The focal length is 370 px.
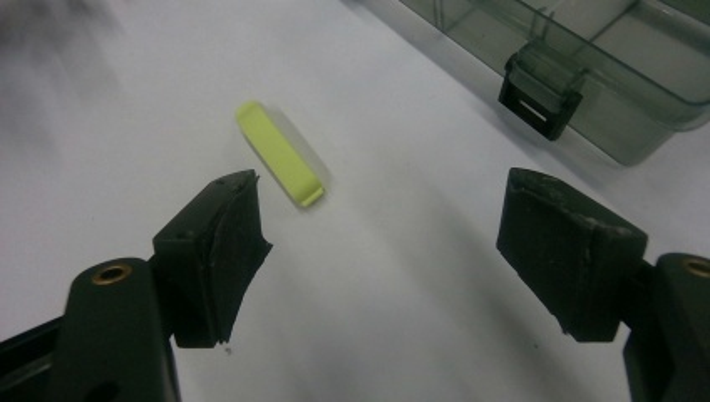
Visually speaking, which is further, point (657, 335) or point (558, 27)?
point (558, 27)

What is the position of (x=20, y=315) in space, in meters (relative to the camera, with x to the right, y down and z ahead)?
(-0.164, 0.057, 0.178)

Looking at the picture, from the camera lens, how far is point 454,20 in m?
0.151

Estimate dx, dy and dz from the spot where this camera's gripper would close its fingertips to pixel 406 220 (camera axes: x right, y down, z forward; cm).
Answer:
(1.1, 0.1, 3.1)

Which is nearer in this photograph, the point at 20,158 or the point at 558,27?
the point at 558,27

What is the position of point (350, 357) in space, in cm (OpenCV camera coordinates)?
(-0.1, 5.7, 13.1)

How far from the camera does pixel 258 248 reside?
0.334 ft

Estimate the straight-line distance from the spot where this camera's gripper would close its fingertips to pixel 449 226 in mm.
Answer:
38

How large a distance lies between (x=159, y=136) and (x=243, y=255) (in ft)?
0.444

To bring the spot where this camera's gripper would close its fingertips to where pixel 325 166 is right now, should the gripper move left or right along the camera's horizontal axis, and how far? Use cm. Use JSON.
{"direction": "left", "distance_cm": 2.1}

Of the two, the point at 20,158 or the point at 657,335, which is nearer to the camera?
the point at 657,335

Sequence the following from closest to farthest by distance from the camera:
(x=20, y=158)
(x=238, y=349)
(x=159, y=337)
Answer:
1. (x=159, y=337)
2. (x=238, y=349)
3. (x=20, y=158)

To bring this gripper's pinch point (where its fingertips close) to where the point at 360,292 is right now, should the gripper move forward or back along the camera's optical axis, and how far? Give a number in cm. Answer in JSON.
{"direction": "forward", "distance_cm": 2.6}

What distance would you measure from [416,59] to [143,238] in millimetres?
154

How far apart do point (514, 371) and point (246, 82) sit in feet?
0.571

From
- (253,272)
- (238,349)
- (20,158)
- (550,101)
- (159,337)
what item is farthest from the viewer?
(20,158)

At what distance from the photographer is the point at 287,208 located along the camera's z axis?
0.158 meters

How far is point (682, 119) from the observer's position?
9.5 centimetres

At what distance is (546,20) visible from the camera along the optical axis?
108 millimetres

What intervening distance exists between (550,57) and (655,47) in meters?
0.062

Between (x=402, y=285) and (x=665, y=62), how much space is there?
130 mm

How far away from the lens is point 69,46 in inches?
9.56

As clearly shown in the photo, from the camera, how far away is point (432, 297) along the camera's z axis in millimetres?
131

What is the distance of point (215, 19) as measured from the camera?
0.213 m

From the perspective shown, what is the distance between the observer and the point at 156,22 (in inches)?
8.93

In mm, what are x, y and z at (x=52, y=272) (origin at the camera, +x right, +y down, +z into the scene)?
(-152, 36, 182)

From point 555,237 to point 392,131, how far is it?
0.300 ft
